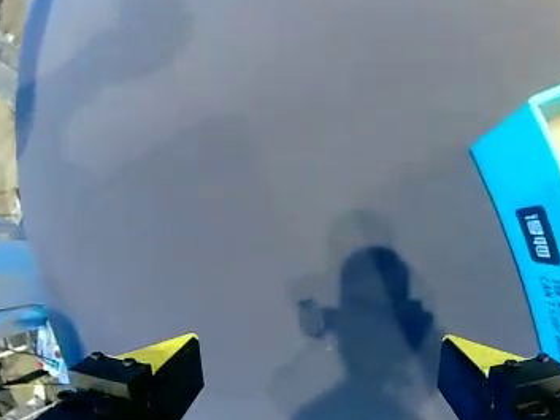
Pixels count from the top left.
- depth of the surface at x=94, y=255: 16.1 in
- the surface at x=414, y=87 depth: 13.1 in
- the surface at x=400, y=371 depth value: 12.3 in
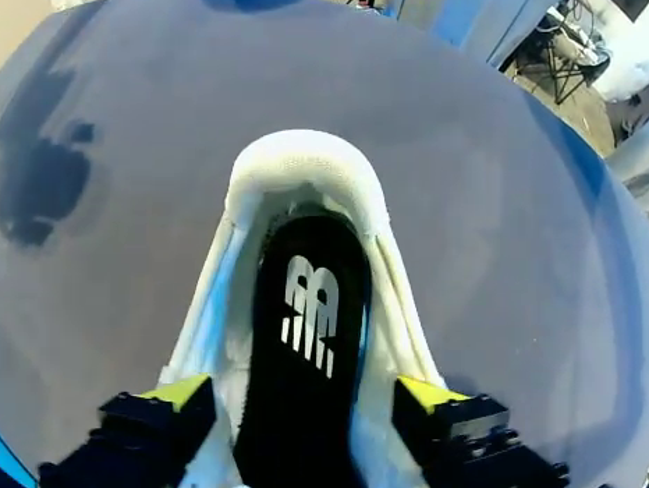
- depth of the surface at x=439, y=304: 7.5 in
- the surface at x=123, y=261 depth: 7.1 in
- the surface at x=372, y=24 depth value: 10.2 in
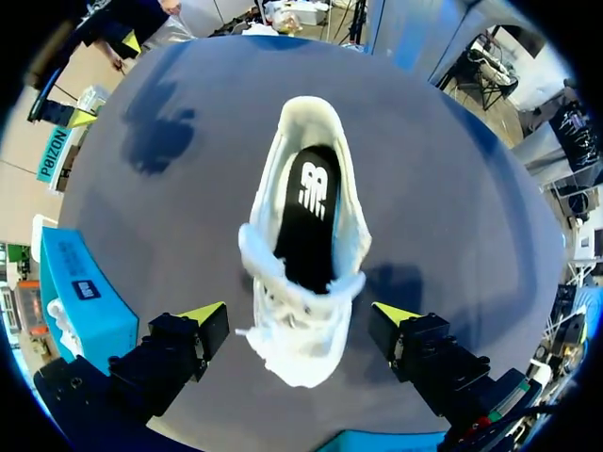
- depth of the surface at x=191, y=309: 9.4 in
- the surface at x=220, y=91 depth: 10.7 in
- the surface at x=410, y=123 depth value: 9.5 in
